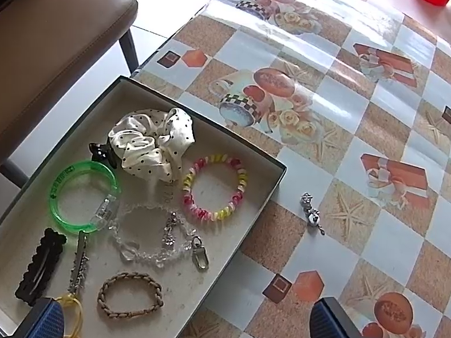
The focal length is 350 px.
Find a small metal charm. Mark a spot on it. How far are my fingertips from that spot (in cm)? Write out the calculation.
Where the fingertips would meet: pixel (188, 306), depth ≈ 12.9 cm
Small metal charm: pixel (310, 212), depth ≈ 35.5 cm
Forward = object depth - fingertip depth = 35.5 - 12.9 = 22.6 cm
Right of the fingertips ≈ 13.1 cm
Down from the fingertips ≈ -3.3 cm
Total distance = sqrt(forward^2 + right^2 + down^2) = sqrt(22.6^2 + 13.1^2 + (-3.3)^2) = 26.3 cm
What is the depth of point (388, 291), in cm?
32.6
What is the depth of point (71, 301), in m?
0.33
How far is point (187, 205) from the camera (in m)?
0.35
